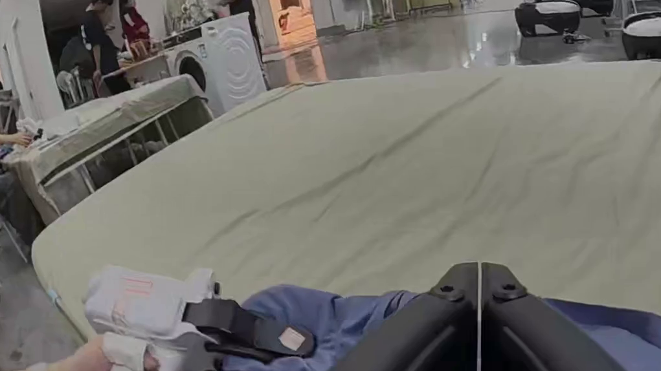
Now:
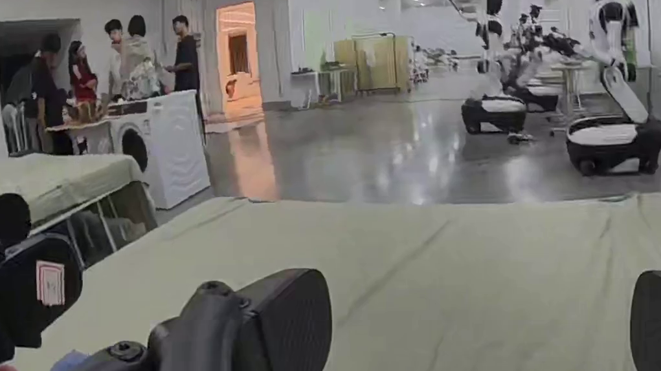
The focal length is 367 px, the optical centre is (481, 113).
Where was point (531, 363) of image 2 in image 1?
[587, 172]
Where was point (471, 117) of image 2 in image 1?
[525, 21]
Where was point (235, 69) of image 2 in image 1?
[286, 4]
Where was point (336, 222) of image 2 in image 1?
[391, 86]
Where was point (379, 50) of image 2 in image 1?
out of view
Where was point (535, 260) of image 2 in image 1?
[589, 99]
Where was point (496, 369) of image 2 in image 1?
[549, 177]
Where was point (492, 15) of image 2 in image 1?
out of view
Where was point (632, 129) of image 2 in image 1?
out of view
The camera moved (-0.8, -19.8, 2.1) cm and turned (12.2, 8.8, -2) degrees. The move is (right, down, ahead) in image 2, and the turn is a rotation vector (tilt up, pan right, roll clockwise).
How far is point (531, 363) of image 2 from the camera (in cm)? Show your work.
Same point in image 1: (587, 172)
Lens distortion: too large to triangulate
Estimated depth ≈ 50.2 cm
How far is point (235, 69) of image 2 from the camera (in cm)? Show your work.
Same point in image 1: (286, 4)
Lens distortion: too large to triangulate
Estimated depth ≈ 687.5 cm
